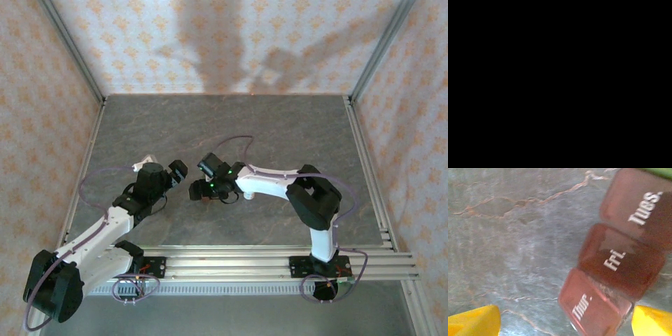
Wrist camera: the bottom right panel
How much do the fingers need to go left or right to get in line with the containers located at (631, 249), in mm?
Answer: Right by 31 millimetres.
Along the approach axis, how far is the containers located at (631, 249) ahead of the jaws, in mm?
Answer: 7 millimetres.
